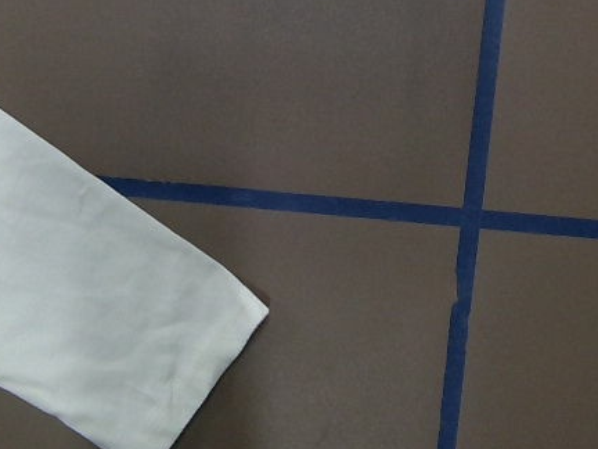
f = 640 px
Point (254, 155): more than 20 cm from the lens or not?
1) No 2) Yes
2
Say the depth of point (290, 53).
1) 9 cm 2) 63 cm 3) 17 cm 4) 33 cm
4
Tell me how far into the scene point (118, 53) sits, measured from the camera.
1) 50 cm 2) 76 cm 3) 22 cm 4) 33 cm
4
